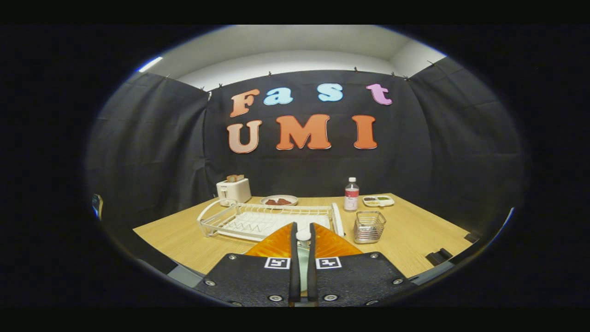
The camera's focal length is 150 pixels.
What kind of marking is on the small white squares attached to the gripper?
Black-and-white square marker patterns
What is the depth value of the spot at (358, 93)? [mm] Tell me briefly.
Depth: 796 mm.
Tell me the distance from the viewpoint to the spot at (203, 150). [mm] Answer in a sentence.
It's roughly 971 mm from the lens.
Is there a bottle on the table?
Yes, there is.
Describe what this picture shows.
A fisheye view shows a gripper in front of a wooden table with a white rack, a toaster, a bottle and a wire basket, with colourful letters on a black curtain behind.
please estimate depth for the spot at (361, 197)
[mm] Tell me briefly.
Roughly 802 mm from the viewpoint.
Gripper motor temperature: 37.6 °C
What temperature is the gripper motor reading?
37.6 °C
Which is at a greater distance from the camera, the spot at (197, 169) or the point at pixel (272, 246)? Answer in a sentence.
The spot at (197, 169) lies farther out.
